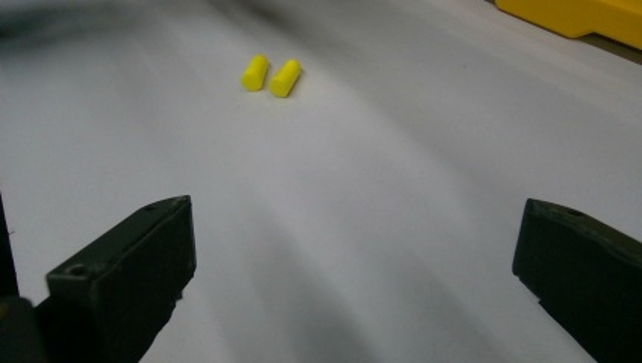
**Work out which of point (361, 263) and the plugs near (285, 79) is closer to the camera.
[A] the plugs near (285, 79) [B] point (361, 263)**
B

